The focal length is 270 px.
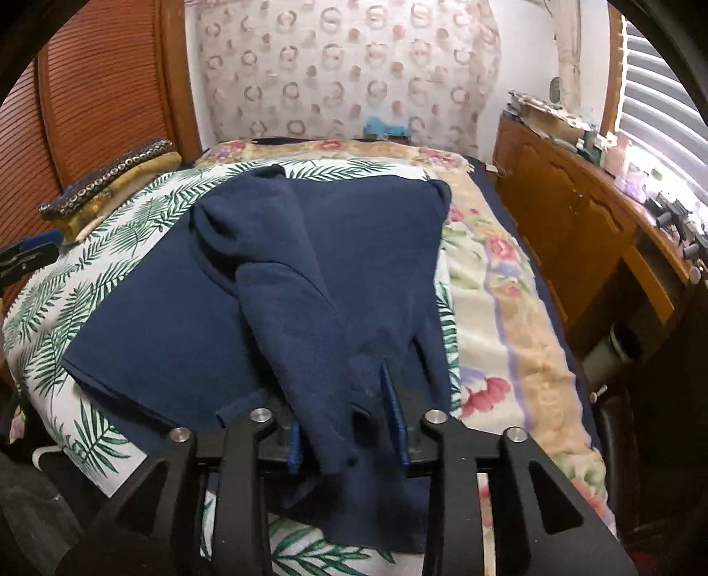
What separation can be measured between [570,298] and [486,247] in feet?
2.305

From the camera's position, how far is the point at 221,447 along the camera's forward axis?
0.064 m

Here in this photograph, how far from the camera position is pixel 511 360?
1.447 ft

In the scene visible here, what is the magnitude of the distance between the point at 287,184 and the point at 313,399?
251 millimetres

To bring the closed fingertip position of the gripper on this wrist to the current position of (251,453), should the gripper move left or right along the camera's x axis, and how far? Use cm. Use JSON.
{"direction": "left", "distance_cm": 2.6}

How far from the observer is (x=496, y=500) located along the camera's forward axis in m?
0.051

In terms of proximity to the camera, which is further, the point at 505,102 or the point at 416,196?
the point at 505,102

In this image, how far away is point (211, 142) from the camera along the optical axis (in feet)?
6.318

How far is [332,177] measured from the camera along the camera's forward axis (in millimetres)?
355

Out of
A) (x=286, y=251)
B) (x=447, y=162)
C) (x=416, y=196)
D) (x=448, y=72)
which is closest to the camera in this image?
(x=286, y=251)

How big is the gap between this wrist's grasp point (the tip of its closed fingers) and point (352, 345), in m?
0.014

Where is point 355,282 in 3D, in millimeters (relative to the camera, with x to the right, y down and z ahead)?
(5, -8, 176)

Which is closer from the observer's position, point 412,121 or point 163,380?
point 163,380

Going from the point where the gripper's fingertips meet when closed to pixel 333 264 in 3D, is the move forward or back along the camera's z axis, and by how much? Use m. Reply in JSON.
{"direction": "forward", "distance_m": 0.055}

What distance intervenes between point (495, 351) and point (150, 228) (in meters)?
0.603

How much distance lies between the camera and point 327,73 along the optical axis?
149.4 centimetres

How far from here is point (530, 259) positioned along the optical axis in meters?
0.688

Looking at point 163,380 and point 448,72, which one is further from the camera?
point 448,72

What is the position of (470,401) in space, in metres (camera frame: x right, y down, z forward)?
(0.205, 0.178, 0.395)

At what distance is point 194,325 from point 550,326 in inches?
26.19

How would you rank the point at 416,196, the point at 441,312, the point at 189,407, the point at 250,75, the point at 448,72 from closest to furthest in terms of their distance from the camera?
the point at 189,407
the point at 441,312
the point at 416,196
the point at 448,72
the point at 250,75

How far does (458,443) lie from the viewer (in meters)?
0.062

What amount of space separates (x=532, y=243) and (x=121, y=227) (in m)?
1.764

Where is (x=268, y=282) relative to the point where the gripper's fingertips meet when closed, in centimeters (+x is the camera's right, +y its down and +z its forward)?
(-4.1, -4.3, 0.8)

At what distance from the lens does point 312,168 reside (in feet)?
1.240

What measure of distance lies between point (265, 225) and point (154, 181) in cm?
43.4

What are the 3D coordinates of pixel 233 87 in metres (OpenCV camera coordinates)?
(-0.893, -1.638, 1.562)
